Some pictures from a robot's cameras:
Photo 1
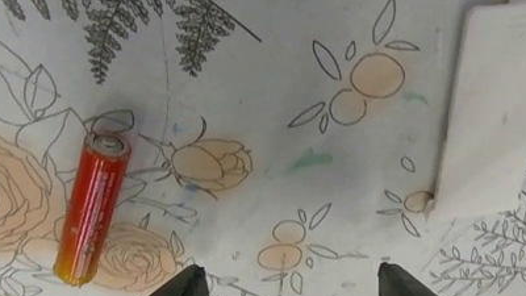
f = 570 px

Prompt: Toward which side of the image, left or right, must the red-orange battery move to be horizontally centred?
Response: right

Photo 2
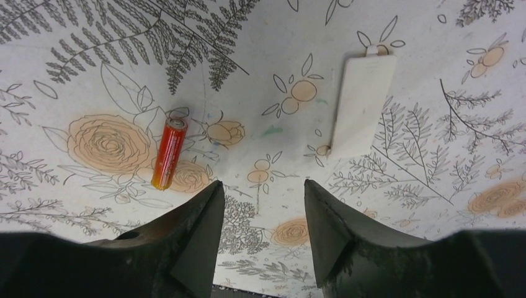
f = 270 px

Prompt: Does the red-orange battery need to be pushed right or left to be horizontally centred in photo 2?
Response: right

